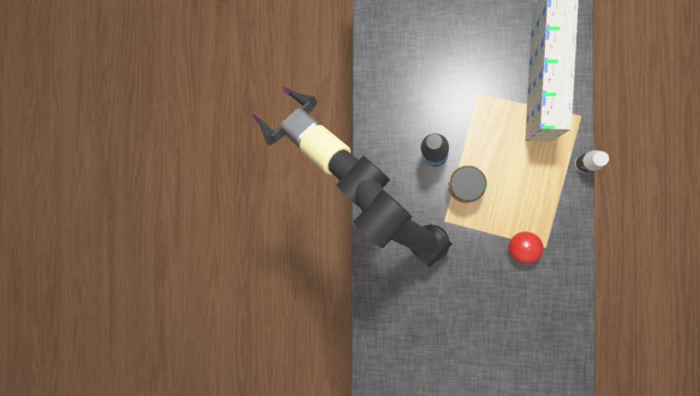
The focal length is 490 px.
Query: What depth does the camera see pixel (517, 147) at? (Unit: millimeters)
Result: about 1152 millimeters
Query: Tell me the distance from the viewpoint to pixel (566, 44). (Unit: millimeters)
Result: about 960 millimeters
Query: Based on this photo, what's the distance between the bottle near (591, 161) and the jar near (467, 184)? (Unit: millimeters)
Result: about 255 millimeters
